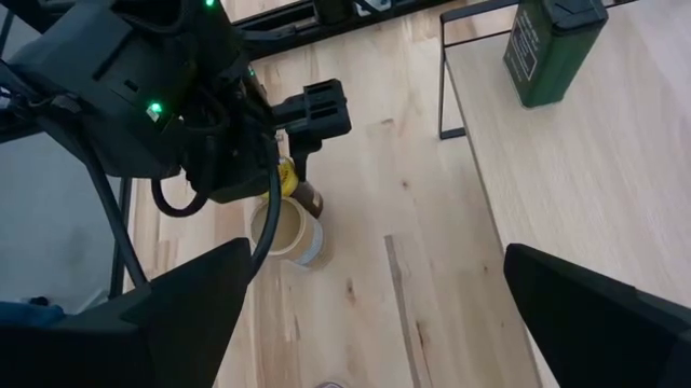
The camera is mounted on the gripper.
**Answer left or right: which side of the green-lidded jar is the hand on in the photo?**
left

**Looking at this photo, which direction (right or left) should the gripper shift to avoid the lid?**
left

